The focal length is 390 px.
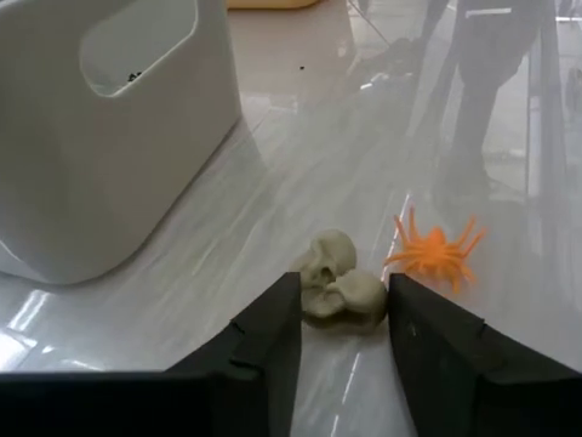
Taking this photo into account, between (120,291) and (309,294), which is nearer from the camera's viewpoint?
(309,294)

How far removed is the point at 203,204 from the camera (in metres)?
0.154

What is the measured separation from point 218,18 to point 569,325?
15.8cm

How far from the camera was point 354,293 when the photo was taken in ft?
0.343

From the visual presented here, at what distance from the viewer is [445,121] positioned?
16.7 centimetres

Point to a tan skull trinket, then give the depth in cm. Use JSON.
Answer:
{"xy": [343, 301], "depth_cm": 10.5}

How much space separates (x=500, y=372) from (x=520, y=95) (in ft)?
0.517

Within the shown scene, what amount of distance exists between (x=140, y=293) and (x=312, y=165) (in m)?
0.080

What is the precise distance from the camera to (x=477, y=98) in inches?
6.88

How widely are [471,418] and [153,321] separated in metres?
0.093

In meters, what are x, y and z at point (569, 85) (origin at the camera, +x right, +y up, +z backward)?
(0.126, 0.060, -0.171)

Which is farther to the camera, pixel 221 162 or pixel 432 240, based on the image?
pixel 221 162

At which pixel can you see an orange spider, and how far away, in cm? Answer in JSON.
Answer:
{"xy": [440, 249], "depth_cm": 12.0}

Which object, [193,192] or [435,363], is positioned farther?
[193,192]

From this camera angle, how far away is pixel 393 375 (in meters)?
0.097

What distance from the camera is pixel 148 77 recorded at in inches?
4.98

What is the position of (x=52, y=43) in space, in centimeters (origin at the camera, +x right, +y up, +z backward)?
(-5.6, 4.1, -9.5)

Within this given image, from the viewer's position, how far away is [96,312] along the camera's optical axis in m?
0.127

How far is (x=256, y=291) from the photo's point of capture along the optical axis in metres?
0.122
